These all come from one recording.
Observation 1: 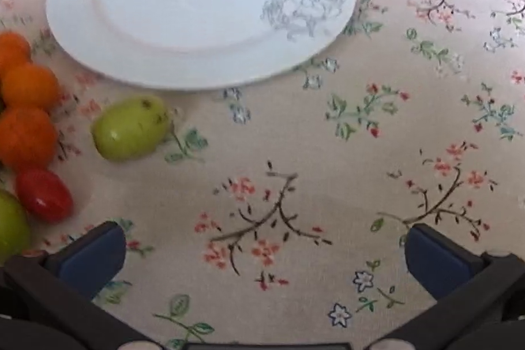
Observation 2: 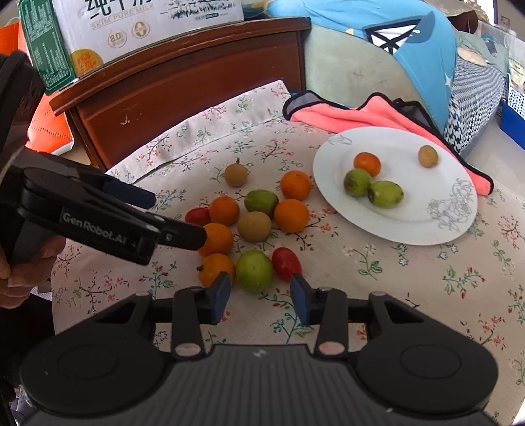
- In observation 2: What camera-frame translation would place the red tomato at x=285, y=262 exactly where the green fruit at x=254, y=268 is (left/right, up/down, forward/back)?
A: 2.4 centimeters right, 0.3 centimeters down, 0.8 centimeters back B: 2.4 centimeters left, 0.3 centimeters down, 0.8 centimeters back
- B
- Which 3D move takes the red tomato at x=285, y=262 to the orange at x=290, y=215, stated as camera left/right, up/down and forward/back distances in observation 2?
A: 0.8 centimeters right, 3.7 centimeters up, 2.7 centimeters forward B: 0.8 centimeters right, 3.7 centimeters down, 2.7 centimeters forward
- A
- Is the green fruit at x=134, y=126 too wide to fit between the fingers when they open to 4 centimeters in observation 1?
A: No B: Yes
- A
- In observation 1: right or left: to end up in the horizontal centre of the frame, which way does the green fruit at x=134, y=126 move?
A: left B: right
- B
